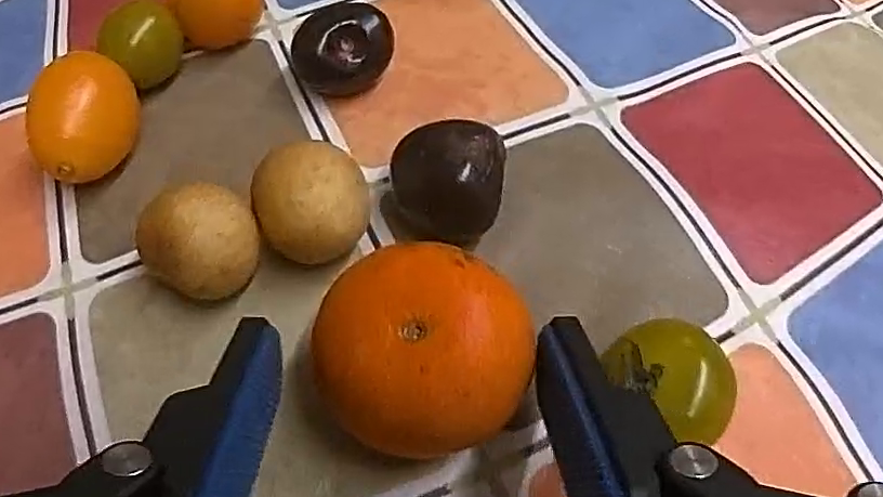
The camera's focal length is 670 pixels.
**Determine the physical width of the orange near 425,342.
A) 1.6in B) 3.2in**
A

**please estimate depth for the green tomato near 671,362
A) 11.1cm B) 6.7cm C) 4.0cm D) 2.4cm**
A

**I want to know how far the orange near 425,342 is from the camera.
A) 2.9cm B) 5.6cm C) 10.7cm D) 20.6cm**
C

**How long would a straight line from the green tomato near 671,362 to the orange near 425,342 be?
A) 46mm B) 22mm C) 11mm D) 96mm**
A

